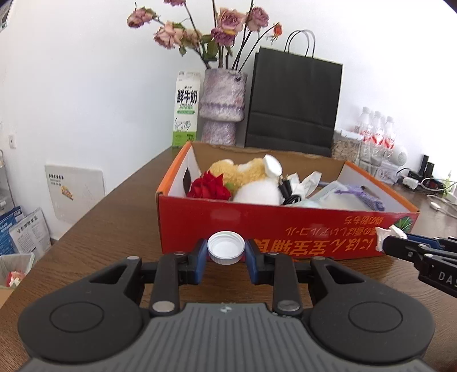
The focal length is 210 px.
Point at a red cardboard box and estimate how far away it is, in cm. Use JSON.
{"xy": [286, 229], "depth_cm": 19.0}
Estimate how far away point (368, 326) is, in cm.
4.2
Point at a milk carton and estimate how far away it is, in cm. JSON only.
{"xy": [186, 109], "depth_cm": 58.5}
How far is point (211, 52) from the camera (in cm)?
49.9
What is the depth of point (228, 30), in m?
0.400
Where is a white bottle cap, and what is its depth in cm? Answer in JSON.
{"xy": [226, 246], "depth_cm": 14.3}
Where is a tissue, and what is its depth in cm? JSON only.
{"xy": [390, 233], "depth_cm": 16.3}
